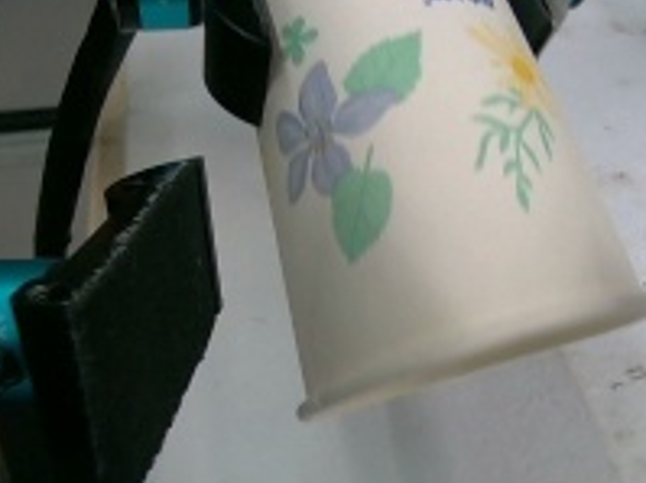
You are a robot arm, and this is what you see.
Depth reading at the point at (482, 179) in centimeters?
10.0 cm
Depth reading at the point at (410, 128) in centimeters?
10.5 cm
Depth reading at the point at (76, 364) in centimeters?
7.4 cm
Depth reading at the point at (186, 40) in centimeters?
40.7 cm
